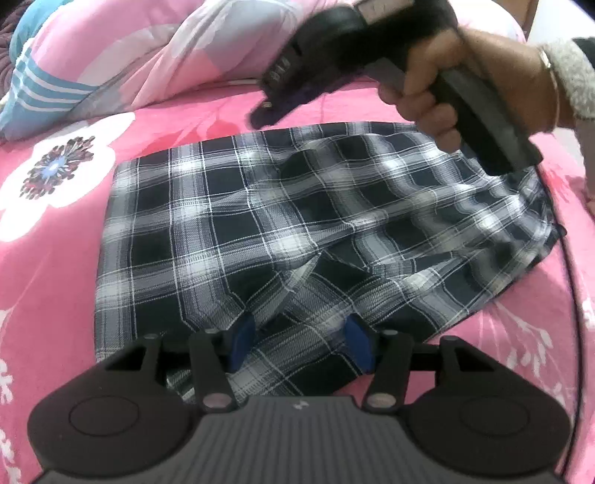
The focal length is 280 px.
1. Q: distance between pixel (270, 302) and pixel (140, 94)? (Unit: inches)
14.7 inches
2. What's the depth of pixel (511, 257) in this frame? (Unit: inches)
7.7 inches
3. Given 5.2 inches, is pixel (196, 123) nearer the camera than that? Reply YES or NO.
NO
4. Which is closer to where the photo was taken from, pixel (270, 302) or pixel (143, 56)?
Pixel (270, 302)
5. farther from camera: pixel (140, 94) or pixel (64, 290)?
Pixel (140, 94)
